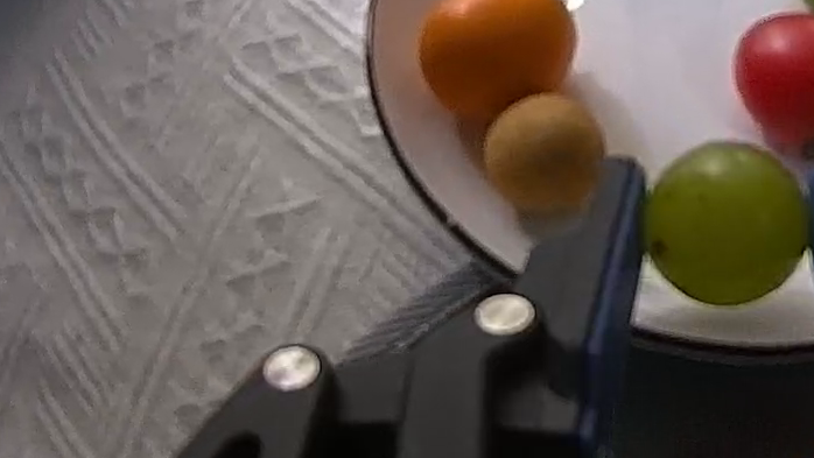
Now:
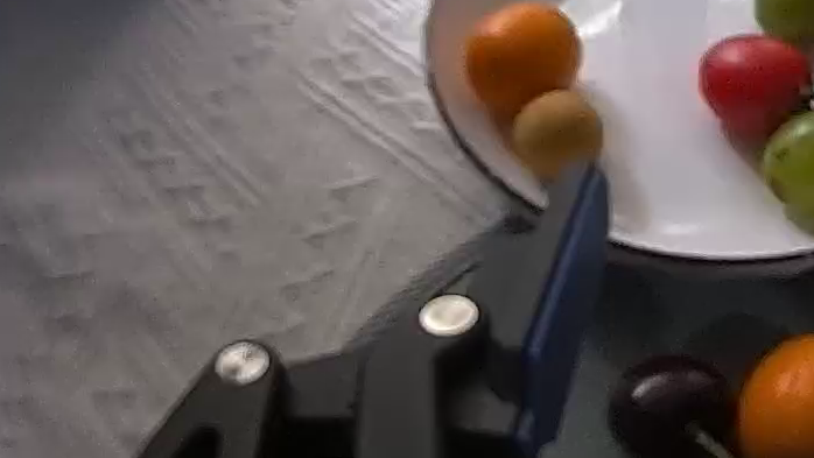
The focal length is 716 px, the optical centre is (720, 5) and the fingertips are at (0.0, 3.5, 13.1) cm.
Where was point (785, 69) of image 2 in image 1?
out of view
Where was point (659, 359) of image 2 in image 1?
out of view
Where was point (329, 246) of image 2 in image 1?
[257, 292]
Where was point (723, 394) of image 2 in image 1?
out of view
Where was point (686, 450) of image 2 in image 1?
out of view
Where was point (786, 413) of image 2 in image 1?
out of view
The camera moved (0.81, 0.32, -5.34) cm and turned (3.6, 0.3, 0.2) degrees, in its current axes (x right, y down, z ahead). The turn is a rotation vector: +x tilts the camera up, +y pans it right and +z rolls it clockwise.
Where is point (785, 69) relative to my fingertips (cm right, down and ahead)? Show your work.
Same point in image 1: out of view, so can't triangulate
Estimated depth ≈ 20.2 cm
Right of the camera = (x - centre x) * depth / focal length = (785 - 720) * 20.2 / 716 = 1.8 cm
Down from the camera = (y - centre y) * depth / focal length = (69 - 5) * 20.2 / 716 = 1.8 cm
Offset = (right, down, depth) - fingertips = (1.8, 1.8, 20.2) - (0.0, 3.5, 13.1) = (1.8, -1.7, 7.1) cm
If I closed now, would that point be between the fingertips? no
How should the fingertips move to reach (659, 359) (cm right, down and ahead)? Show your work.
Same point in image 1: out of view, so can't triangulate
Estimated depth ≈ 14.9 cm
Right of the camera ≈ -1.4 cm
Down from the camera ≈ 8.1 cm
Offset = (right, down, depth) - fingertips = (-1.4, 8.1, 14.9) - (0.0, 3.5, 13.1) = (-1.4, 4.6, 1.8) cm
If I closed now, would that point be between the fingertips? no
